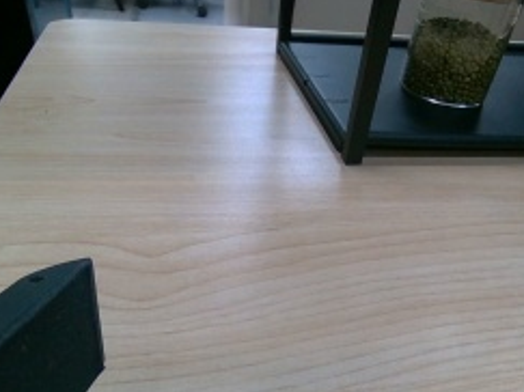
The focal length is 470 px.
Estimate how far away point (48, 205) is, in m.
0.21
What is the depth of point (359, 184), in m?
0.25
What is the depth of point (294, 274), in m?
0.19
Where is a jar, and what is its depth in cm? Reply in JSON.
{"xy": [466, 14], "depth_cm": 29.8}
